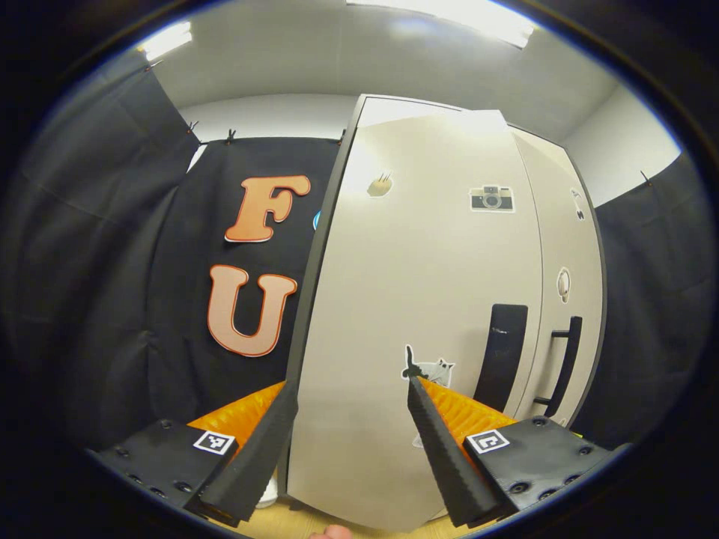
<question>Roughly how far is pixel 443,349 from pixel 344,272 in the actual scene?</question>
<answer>My estimate is 14.0 centimeters.</answer>
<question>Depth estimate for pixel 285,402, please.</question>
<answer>About 11.5 centimeters.</answer>
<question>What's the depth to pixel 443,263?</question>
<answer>Estimated at 23.7 centimeters.</answer>
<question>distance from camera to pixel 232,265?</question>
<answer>73.7 centimeters or so.</answer>
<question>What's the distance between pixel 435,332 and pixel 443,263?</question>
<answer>That's roughly 8.0 centimeters.</answer>
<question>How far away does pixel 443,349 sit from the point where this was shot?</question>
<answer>That's 21.0 centimeters.</answer>
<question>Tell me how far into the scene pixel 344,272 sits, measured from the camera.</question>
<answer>It's 26.5 centimeters away.</answer>
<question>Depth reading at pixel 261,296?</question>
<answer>I'd estimate 71.1 centimeters.</answer>
